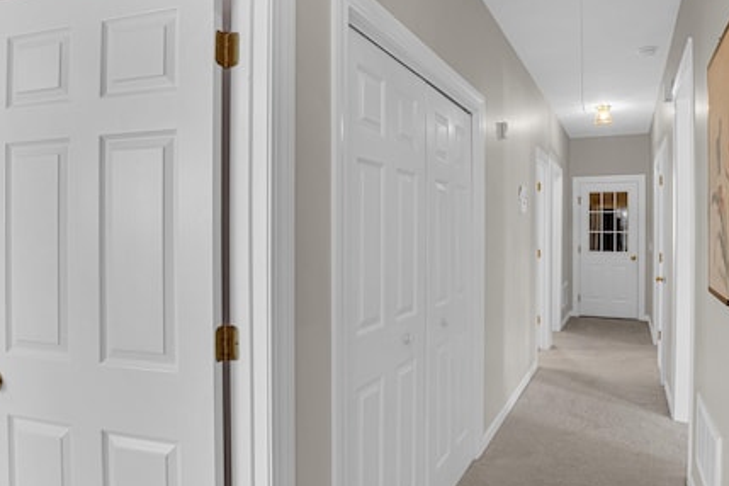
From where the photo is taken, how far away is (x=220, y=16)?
140 centimetres

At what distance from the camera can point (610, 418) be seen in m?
4.12

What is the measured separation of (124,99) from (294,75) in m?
0.45

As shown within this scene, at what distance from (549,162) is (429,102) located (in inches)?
162

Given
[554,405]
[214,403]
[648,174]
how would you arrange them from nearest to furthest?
[214,403] < [554,405] < [648,174]

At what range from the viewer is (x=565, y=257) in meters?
8.21

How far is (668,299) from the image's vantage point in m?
4.52

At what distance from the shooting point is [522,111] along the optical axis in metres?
4.76

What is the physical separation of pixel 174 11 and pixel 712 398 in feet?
7.50

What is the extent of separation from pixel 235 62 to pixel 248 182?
11.8 inches

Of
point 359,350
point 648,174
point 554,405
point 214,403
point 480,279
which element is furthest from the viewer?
point 648,174

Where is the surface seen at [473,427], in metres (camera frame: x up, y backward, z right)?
(-1.03, -3.33, 0.60)

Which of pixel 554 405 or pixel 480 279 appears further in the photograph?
pixel 554 405

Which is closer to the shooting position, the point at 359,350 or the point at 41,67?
the point at 41,67

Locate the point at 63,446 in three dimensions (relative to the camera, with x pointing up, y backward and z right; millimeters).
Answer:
(-563, -1570, -835)

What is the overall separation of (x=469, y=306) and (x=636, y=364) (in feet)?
10.9

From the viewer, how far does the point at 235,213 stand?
1399mm

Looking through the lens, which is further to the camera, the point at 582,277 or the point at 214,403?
the point at 582,277

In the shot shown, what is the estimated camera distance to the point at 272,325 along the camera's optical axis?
4.56 ft

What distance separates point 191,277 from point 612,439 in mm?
3251

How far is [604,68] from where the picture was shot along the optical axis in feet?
16.8

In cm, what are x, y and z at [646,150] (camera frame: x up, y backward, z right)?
(131, -845, 395)

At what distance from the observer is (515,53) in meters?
4.49
